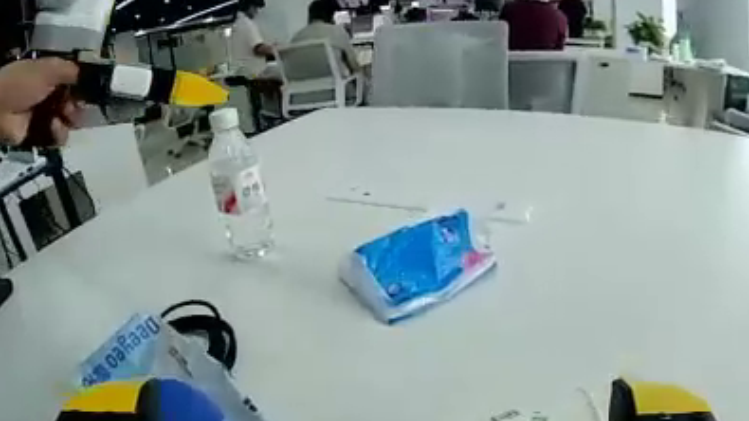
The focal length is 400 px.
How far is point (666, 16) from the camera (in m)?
3.680
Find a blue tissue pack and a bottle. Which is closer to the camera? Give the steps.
Blue tissue pack: at (408, 270), depth ≈ 38.6 cm
Bottle: at (239, 194), depth ≈ 43.6 cm
Compare the depths: 38.6 < 43.6
Closer to the camera: blue tissue pack
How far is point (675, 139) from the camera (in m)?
0.727
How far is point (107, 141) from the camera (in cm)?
188.0
